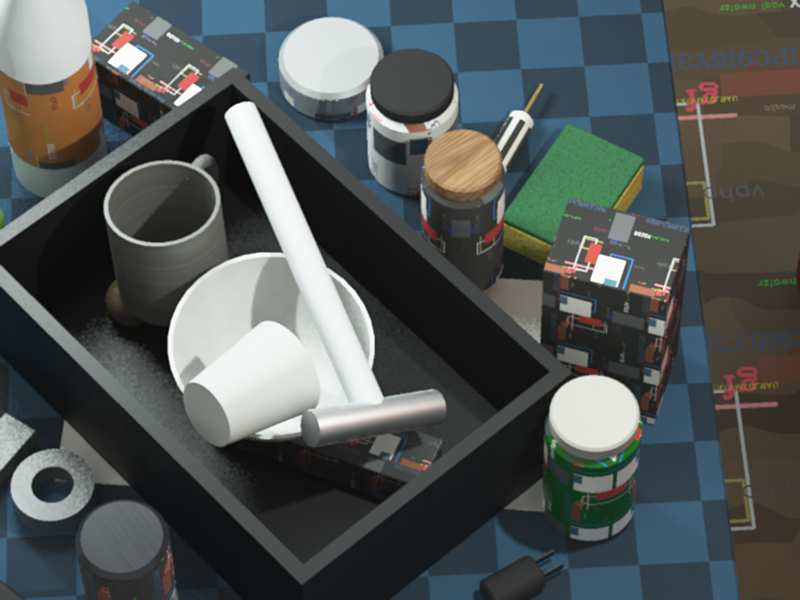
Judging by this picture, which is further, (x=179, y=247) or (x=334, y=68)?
(x=334, y=68)

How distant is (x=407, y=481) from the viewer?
2411 mm

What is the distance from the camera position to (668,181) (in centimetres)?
261.1

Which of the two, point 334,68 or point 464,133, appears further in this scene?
point 334,68

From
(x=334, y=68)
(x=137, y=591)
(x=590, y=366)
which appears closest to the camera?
(x=137, y=591)

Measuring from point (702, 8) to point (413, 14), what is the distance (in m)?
0.874

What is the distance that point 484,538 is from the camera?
2430 mm

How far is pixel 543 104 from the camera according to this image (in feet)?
8.712

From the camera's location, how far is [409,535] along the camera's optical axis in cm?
235.0

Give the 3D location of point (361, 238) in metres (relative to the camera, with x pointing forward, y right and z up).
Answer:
(2.498, -0.029, 0.047)

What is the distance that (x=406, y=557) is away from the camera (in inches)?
93.40

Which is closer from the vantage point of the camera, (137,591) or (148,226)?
(137,591)

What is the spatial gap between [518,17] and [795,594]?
718 millimetres

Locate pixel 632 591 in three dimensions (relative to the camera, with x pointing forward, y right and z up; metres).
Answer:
(2.404, 0.171, -0.215)

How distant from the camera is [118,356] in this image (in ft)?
8.264

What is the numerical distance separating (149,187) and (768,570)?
0.918 metres

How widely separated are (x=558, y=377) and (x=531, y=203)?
230 millimetres

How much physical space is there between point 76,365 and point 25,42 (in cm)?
25.3

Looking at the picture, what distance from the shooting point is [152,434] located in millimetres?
2342

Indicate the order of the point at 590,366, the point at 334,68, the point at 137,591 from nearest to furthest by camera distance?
the point at 137,591
the point at 590,366
the point at 334,68

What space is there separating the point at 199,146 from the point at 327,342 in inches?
9.43

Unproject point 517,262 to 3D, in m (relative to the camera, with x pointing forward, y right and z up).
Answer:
(2.569, 0.092, 0.030)

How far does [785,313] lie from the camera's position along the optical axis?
3.300 m
